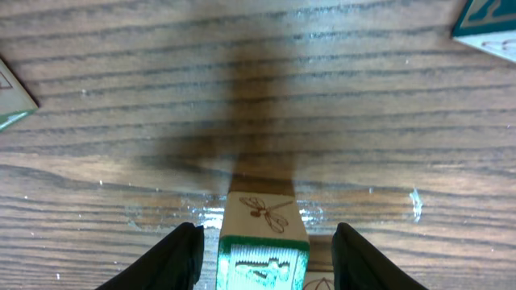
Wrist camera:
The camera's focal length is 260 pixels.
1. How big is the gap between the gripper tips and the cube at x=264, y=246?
roughly 0.7cm
